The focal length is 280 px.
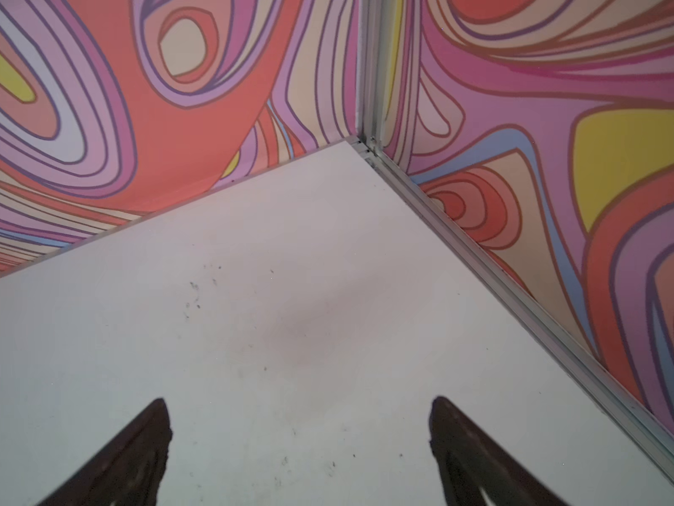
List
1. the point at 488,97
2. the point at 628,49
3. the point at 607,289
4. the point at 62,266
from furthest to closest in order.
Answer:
1. the point at 62,266
2. the point at 488,97
3. the point at 607,289
4. the point at 628,49

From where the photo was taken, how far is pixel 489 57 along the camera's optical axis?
30.5 centimetres

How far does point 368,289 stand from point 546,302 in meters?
0.198

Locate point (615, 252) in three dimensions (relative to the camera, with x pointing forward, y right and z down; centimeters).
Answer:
(27.6, 22.9, -0.1)

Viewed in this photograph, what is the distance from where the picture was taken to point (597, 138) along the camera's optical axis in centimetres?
25.6

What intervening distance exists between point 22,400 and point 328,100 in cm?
54.6

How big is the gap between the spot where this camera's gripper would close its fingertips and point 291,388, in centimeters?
19.3

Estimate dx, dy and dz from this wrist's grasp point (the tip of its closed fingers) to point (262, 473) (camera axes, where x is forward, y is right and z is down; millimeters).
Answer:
(138, -48, 124)

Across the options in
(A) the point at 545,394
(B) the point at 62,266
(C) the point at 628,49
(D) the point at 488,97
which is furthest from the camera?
(B) the point at 62,266

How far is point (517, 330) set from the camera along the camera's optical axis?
0.302m

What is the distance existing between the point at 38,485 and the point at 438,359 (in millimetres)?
383

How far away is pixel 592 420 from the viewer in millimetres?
259

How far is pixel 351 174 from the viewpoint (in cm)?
44.6

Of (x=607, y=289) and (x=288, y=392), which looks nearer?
(x=288, y=392)

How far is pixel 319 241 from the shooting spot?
373 mm

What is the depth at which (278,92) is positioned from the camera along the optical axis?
1.392 ft

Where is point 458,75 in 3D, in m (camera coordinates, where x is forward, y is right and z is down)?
(0.344, 0.133, -0.188)

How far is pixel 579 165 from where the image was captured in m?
0.274

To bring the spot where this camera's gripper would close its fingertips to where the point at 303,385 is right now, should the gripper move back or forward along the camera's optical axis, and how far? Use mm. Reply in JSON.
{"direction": "forward", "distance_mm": 178}

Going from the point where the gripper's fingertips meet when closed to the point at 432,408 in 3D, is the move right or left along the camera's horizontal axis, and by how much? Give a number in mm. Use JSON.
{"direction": "right", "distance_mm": 46}

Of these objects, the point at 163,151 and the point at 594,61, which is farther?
the point at 163,151

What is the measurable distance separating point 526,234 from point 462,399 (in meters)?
0.186

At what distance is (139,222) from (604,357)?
59.7 cm

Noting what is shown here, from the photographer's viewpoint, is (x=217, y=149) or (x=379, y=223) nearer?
(x=379, y=223)

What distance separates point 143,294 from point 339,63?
0.422 m

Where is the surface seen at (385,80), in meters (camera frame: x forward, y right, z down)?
(0.462, 0.072, -0.255)

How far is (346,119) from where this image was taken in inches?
20.14
